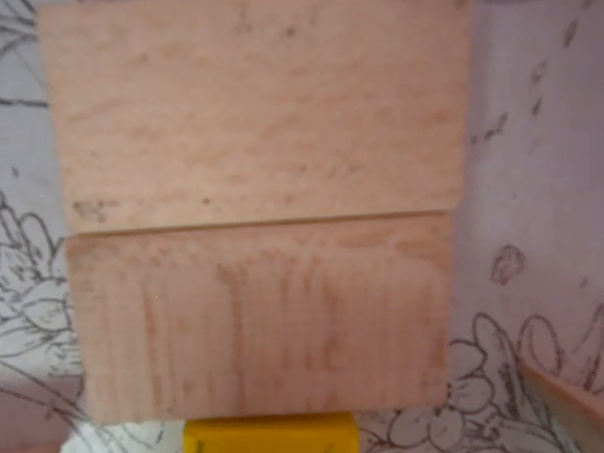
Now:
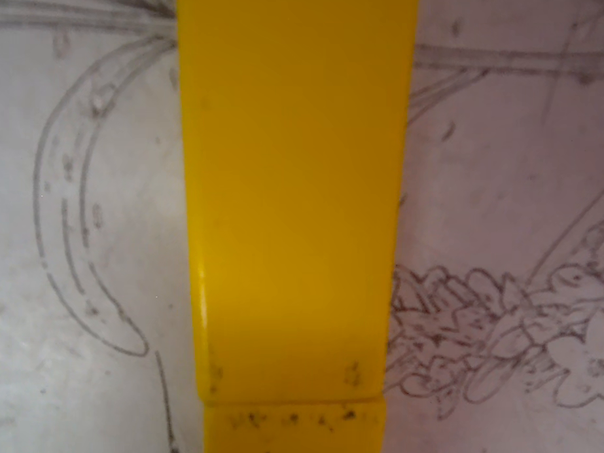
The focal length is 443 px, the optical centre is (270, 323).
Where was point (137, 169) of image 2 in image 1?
out of view
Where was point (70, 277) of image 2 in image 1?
out of view
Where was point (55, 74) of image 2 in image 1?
out of view
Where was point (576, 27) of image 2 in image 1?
out of view
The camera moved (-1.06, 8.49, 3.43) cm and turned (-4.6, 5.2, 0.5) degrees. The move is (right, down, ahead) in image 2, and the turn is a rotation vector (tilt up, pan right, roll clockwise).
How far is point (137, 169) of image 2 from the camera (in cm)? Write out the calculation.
In image 1: out of view, so can't triangulate
Depth ≈ 7.2 cm
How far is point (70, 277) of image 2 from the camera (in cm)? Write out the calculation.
In image 1: out of view, so can't triangulate
Depth ≈ 7.6 cm
